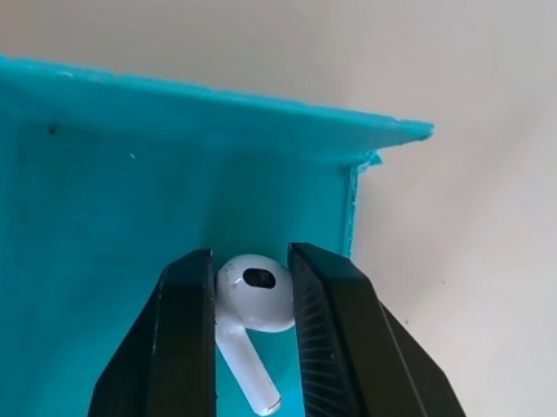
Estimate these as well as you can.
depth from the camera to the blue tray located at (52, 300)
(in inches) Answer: Approximately 3.9 inches.
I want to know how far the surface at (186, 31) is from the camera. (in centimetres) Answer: Approximately 11.0 centimetres.
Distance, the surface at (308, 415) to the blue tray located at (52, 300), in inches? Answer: Approximately 2.2 inches.
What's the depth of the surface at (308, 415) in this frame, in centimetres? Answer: Approximately 8.1 centimetres.
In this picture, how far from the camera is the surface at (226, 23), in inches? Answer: Approximately 4.5 inches.
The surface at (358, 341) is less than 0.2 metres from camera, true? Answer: Yes.
